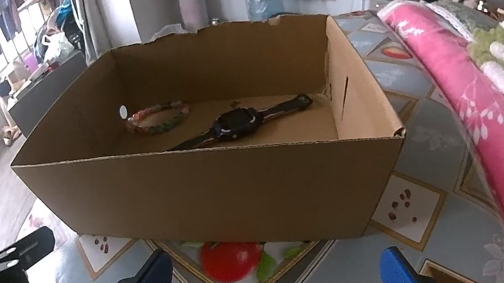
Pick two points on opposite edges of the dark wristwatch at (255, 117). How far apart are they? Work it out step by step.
Real size ≈ 16.8 cm
Opposite edges: (178, 144), (311, 98)
Size in the image = √((311 − 178)² + (144 − 98)²) = 141 px
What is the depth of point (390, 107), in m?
0.12
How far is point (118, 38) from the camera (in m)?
1.31
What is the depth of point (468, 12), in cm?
43.2
